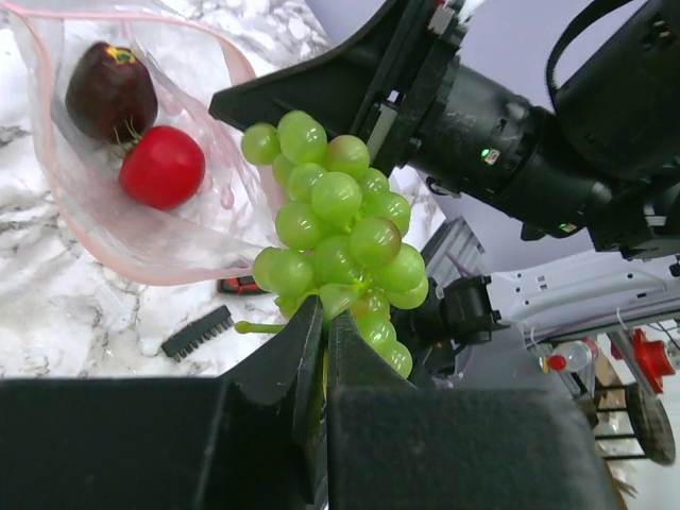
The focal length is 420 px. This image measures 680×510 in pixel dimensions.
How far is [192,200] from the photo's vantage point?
0.45 meters

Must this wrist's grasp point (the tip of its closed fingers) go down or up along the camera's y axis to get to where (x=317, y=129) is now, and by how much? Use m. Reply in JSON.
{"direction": "up", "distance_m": 0.073}

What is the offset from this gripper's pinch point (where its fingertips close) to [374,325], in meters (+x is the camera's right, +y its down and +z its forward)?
(0.018, 0.005, 0.003)

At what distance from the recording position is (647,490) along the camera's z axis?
2.11 metres

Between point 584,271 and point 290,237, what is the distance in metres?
0.43

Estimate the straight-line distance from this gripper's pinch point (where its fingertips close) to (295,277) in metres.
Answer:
0.02

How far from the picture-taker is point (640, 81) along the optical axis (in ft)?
0.49

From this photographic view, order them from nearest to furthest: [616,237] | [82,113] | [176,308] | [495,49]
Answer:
[616,237]
[82,113]
[176,308]
[495,49]

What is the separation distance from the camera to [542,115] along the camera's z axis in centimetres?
19.8

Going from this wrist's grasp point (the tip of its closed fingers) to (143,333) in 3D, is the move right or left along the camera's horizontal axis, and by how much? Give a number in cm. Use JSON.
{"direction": "left", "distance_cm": 17.7}

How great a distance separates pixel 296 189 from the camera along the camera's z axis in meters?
0.16

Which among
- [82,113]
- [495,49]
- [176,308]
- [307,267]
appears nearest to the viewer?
[307,267]

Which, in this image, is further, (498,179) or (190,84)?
(190,84)

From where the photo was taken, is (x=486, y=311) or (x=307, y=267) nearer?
(x=307, y=267)

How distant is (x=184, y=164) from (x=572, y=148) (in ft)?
1.02

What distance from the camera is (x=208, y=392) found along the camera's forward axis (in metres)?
0.04

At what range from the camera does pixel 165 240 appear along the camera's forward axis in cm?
40.5

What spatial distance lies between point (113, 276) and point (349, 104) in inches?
11.41

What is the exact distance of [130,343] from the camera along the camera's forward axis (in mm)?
369

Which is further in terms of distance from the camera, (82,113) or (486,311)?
(486,311)

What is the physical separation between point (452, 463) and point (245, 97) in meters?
0.22

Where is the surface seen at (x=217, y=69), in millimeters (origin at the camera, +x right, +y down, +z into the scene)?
(-168, -254, 552)

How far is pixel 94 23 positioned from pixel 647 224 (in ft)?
1.79

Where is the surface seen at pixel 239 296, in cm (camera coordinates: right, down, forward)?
(-11.4, 4.1, 45.9)

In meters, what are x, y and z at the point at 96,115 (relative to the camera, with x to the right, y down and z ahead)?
(-0.210, -0.123, 0.350)

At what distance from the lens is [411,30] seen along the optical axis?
176mm

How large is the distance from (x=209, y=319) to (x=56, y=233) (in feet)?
0.51
